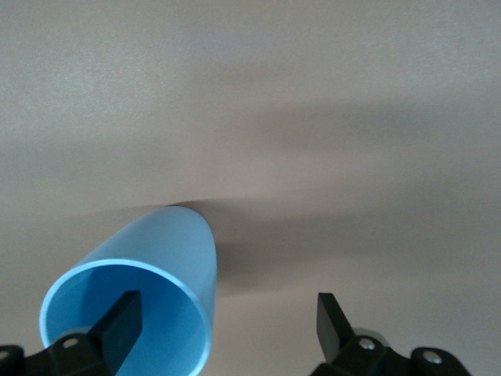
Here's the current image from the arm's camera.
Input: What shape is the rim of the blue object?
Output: Round
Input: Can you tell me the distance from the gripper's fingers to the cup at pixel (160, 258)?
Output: 50 millimetres
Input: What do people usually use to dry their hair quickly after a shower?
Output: A hair dryer
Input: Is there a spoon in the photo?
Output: No, there is no spoon in view.
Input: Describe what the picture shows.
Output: A light blue cup lies on its side on a plain greyish surface, with one black gripper finger reaching across its opening and the other off to the right.
